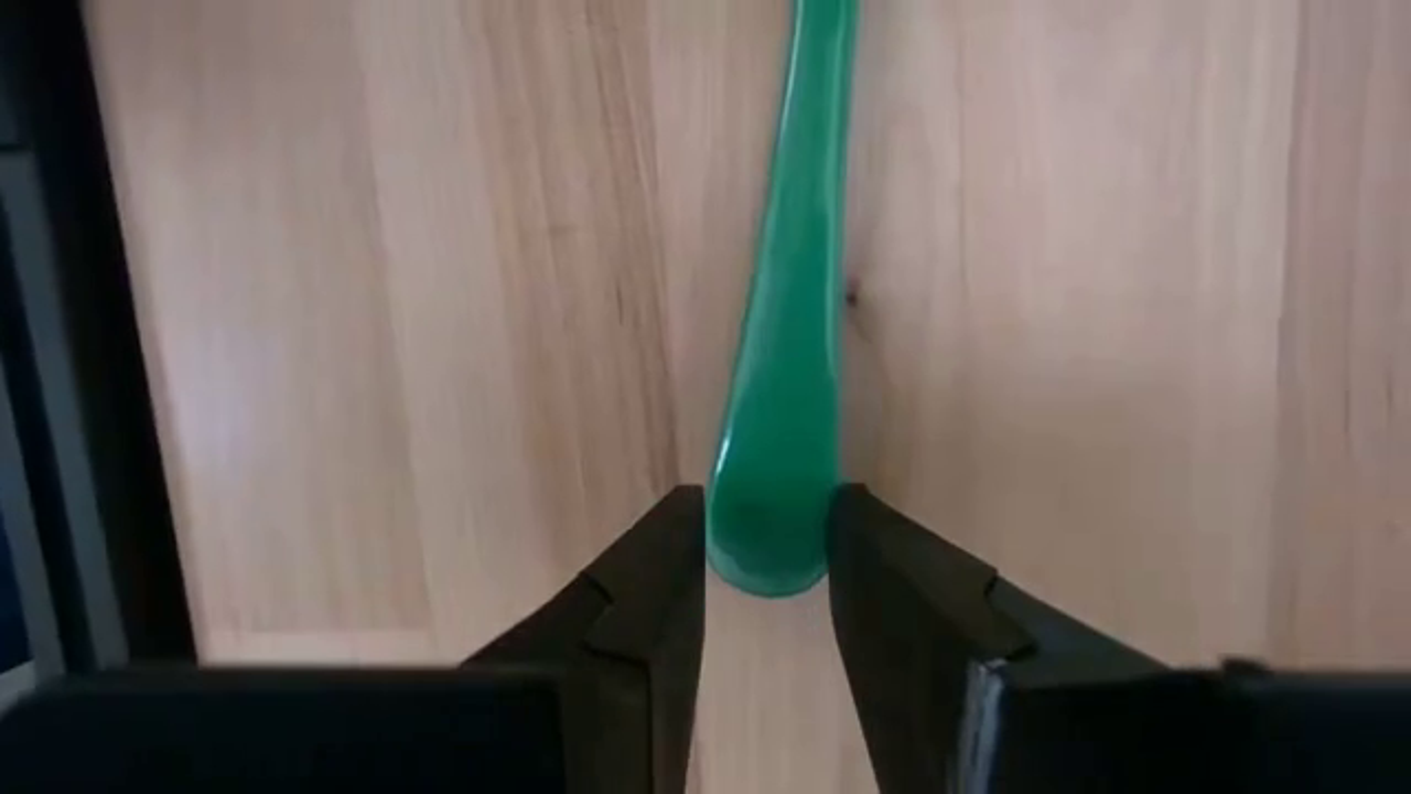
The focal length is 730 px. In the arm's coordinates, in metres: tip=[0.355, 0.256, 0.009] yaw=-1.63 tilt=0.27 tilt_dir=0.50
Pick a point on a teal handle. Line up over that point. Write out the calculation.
Teal handle: at (777, 459)
Where the gripper would land: (772, 510)
Error right in the picture ≈ 0.001 m
Error up in the picture ≈ 0.008 m
Picture right, in the arm's axes = (cos(yaw), sin(yaw)) = (cos(-1.63), sin(-1.63)) = (-0.059, -0.998)
Picture up, in the arm's axes = (-sin(yaw), cos(yaw)) = (0.998, -0.059)
Move = error right * picture right + error up * picture up = 0.001 * (-0.059, -0.998) + 0.008 * (0.998, -0.059) = (0.008, -0.001) m
Target = tip + move = (0.355, 0.256) + (0.008, -0.001) = (0.363, 0.255) m
Distance to move = sqrt(0.008^2 + (-0.001)^2) = 0.008 m
Lined up before the move (within 0.02 m)? 0.008 < 0.02, so yes
